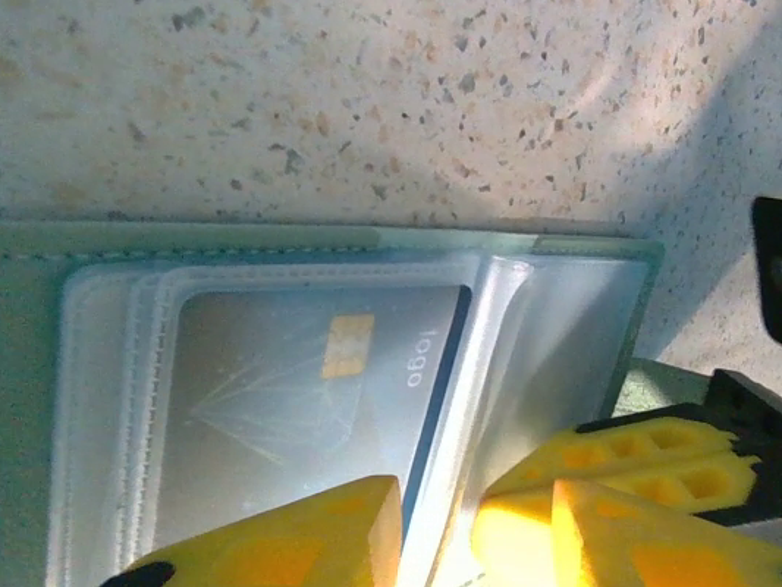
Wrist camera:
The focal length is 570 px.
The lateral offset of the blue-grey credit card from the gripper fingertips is 2.9 cm to the left.
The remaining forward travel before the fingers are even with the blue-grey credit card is 1.4 cm.
